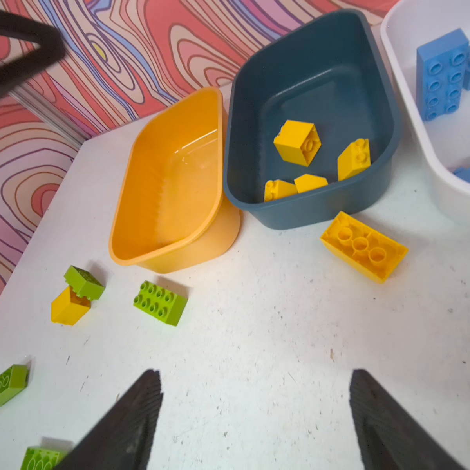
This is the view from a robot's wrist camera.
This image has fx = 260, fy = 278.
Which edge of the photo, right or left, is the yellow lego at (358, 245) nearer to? right
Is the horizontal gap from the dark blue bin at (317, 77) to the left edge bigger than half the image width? yes
